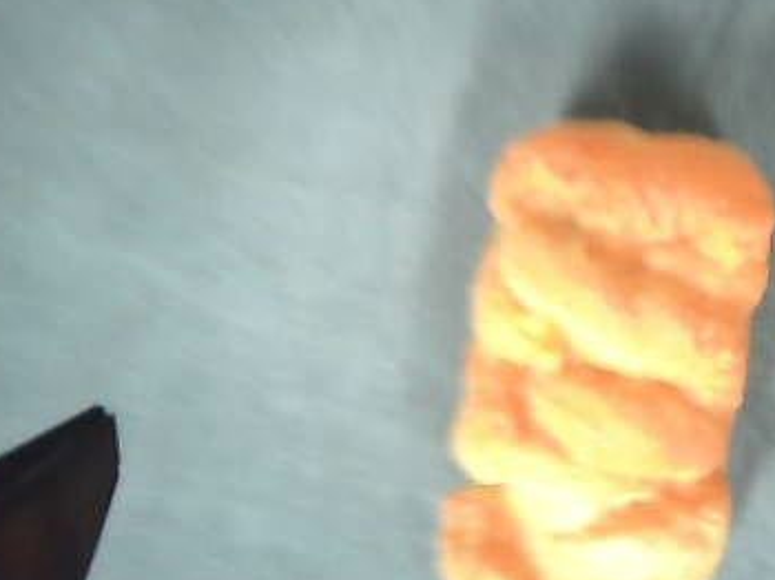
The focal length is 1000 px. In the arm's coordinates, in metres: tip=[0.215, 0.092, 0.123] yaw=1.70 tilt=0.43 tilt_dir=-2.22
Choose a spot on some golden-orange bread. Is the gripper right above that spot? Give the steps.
Golden-orange bread: at (610, 390)
Spot straight below the gripper: (591, 332)
Error right in the image ~ 0.004 m
Error up in the image ~ -0.012 m
Image right, in the arm's axes = (cos(yaw), sin(yaw)) = (cos(1.70), sin(1.70)) = (-0.129, 0.992)
Image up, in the arm's axes = (-sin(yaw), cos(yaw)) = (-0.992, -0.129)
Move = error right * image right + error up * image up = 0.004 * (-0.129, 0.992) + (-0.012) * (-0.992, -0.129) = (0.011, 0.006) m
New position = tip + move = (0.215, 0.092) + (0.011, 0.006) = (0.226, 0.098) m
Distance to move = sqrt(0.011**2 + 0.006**2) = 0.013 m
Lined up (within 0.02 m)? 0.013 < 0.02, so yes
